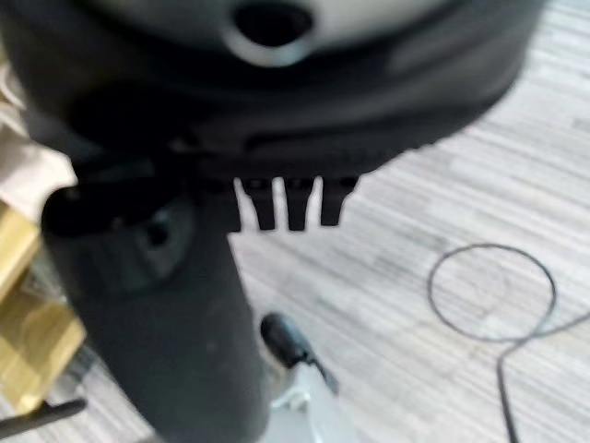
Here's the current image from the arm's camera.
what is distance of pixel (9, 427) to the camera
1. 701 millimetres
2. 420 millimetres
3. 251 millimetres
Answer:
2
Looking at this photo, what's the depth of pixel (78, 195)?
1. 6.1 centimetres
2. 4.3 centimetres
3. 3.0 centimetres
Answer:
1
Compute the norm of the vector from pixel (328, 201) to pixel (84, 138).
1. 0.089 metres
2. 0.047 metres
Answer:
1
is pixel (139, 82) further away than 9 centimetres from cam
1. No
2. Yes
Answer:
1
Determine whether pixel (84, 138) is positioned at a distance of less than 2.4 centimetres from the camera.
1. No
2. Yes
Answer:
1
